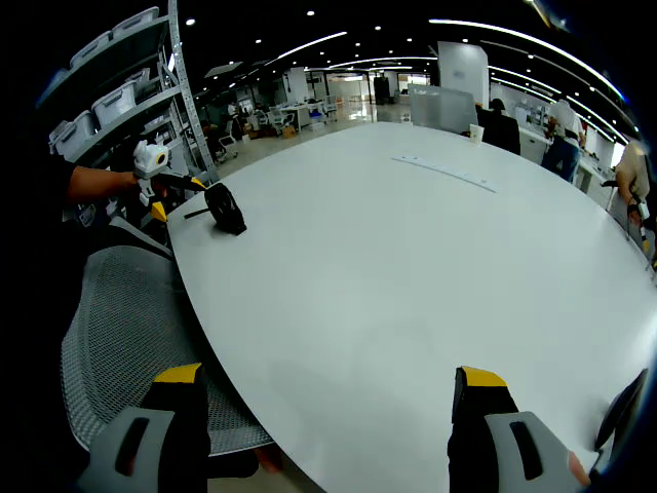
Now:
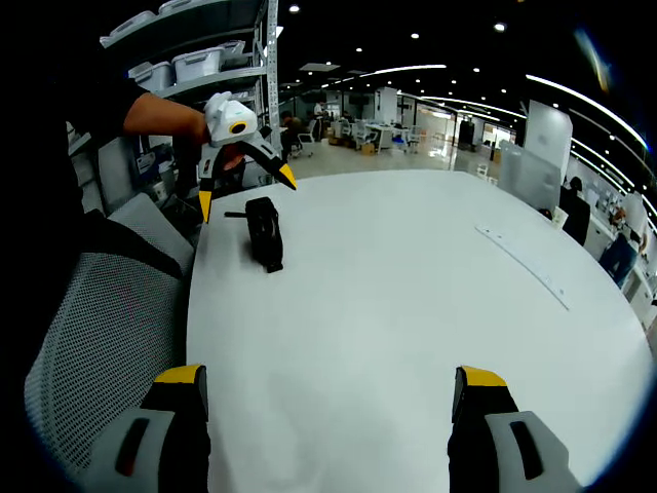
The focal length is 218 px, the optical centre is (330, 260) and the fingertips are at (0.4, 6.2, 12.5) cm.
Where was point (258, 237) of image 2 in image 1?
[221, 212]
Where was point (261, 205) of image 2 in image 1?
[217, 189]
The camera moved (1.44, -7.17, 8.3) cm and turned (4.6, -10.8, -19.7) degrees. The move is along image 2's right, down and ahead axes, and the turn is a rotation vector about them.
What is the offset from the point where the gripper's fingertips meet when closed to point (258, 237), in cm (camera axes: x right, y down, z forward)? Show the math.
In image 1: (221, 212)
Lens distortion: too large to triangulate
Estimated depth ~ 31.6 cm
Right of the camera ~ -11.0 cm
Down from the camera ~ -3.5 cm
Offset = (right, down, depth) - fingertips = (-11.0, -3.5, 31.6) - (0.4, 6.2, 12.5) = (-11.4, -9.7, 19.1) cm
Would the fingertips close on that exact spot? no
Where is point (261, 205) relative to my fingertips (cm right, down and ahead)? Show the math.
In image 1: (217, 189)
Lens distortion: too large to triangulate
Estimated depth ~ 31.8 cm
Right of the camera ~ -10.8 cm
Down from the camera ~ -8.5 cm
Offset = (right, down, depth) - fingertips = (-10.8, -8.5, 31.8) - (0.4, 6.2, 12.5) = (-11.2, -14.7, 19.3) cm
Would the fingertips close on that exact spot? no
